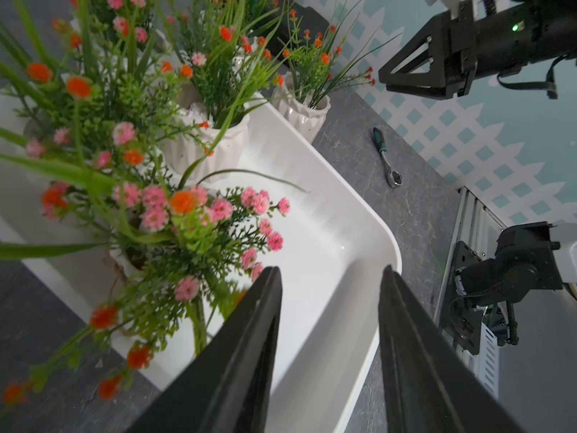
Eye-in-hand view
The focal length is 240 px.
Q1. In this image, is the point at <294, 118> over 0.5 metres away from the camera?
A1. No.

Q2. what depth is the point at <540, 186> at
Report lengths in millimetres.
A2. Approximately 513 millimetres.

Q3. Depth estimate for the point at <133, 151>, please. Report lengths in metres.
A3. That's 0.138 metres.

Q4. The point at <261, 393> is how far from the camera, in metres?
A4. 0.079 metres from the camera.

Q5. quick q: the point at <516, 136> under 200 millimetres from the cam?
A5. No.

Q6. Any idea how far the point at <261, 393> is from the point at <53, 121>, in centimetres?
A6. roughly 17.1 centimetres

